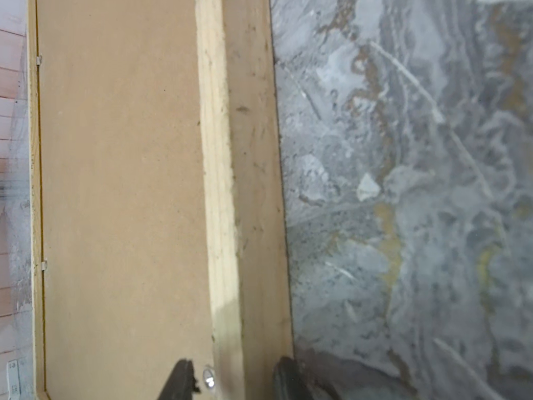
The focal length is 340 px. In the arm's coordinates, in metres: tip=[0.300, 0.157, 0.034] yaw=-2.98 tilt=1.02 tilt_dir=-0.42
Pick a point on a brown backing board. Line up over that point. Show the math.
Brown backing board: pixel (159, 240)
Spot straight below the gripper: (228, 378)
Error right in the image ≈ -0.066 m
Error up in the image ≈ 0.027 m
Image right, in the arm's axes = (cos(yaw), sin(yaw)) = (cos(-2.98), sin(-2.98)) = (-0.987, -0.161)
Image up, in the arm's axes = (-sin(yaw), cos(yaw)) = (0.161, -0.987)
Move = error right × image right + error up × image up = -0.066 × (-0.987, -0.161) + 0.027 × (0.161, -0.987) = (0.069, -0.016) m
New position = tip + move = (0.300, 0.157) + (0.069, -0.016) = (0.369, 0.141) m
Length of the move = √(0.069² + (-0.016)²) = 0.071 m
Lined up to begin with (within 0.02 m)? 0.071 ≥ 0.02, so no
